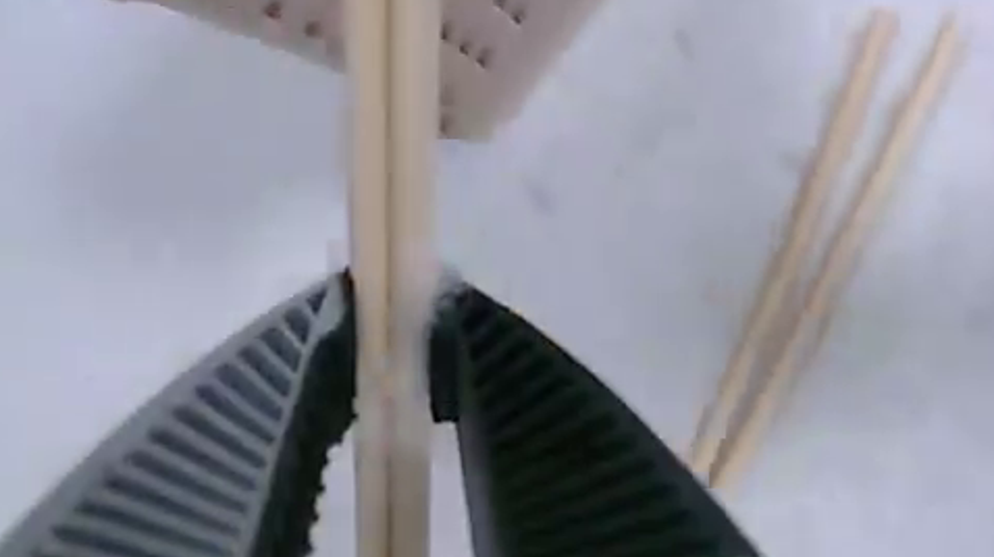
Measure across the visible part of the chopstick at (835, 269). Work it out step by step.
True size: about 13.6 cm
Opposite edges: (723, 486), (958, 34)
Apparent size = sqrt((958 - 723)^2 + (486 - 34)^2) = 509 px
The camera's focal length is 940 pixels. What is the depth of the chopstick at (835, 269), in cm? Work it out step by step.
Depth = focal length * true size / apparent size = 940 * 13.6 / 509 = 25.1 cm
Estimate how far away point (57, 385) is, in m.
0.35
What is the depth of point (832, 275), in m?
0.25
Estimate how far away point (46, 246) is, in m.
0.36
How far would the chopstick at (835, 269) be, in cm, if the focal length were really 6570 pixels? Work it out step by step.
Depth = focal length * true size / apparent size = 6570 * 13.6 / 509 = 175.5 cm
